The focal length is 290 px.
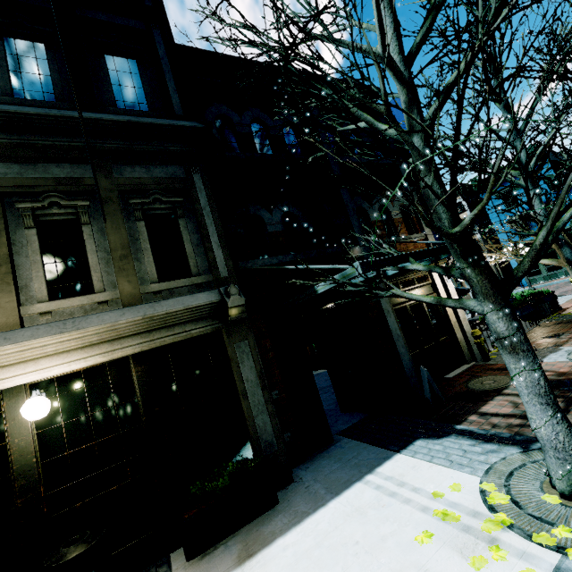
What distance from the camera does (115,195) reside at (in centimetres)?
518

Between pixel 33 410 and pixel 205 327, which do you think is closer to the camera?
pixel 33 410

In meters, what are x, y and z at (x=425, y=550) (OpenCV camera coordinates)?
(1.46, 2.77, 2.99)

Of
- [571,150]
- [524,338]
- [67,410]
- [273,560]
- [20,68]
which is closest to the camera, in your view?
[524,338]

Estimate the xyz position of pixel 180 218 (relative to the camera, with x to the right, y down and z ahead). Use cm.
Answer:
(-212, -136, 577)

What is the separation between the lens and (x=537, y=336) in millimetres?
9570

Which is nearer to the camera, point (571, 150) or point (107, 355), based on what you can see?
point (107, 355)

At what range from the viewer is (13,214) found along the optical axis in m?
4.61

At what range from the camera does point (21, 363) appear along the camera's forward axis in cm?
396

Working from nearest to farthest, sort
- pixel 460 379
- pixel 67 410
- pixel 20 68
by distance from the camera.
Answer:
pixel 67 410 → pixel 20 68 → pixel 460 379

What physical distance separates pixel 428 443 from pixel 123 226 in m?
6.62

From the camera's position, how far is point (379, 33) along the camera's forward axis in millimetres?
3486

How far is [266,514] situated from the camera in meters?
4.46

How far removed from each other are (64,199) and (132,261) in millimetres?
1498

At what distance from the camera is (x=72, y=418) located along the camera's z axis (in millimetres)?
4207

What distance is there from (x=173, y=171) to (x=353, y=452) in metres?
6.67

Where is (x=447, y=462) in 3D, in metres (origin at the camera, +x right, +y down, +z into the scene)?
(2.45, 2.68, 4.34)

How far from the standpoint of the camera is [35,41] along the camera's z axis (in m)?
5.50

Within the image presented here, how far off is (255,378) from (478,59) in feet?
27.9

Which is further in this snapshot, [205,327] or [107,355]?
[205,327]

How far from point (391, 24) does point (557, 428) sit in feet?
17.3

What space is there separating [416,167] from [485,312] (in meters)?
2.00

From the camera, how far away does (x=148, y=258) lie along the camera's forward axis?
529cm
